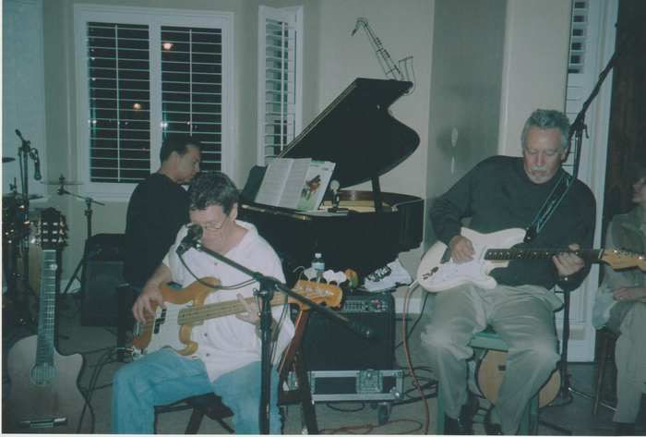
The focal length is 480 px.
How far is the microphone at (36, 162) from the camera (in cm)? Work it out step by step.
Edges: (34, 147), (38, 181)
Actual size parallel to the image plane ≈ 29.2 cm
Size in pixels = √((38 − 34)² + (181 − 147)²) = 34 px
Distance from the camera = focal length × actual size ÷ size in pixels = 480 × 29.2 ÷ 34 = 412.2 cm
